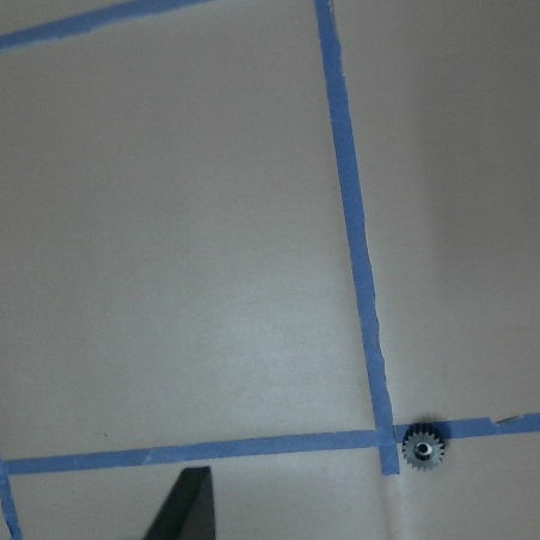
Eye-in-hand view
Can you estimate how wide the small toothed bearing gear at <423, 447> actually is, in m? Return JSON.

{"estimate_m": 0.02}

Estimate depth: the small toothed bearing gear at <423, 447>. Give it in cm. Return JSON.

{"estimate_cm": 29}

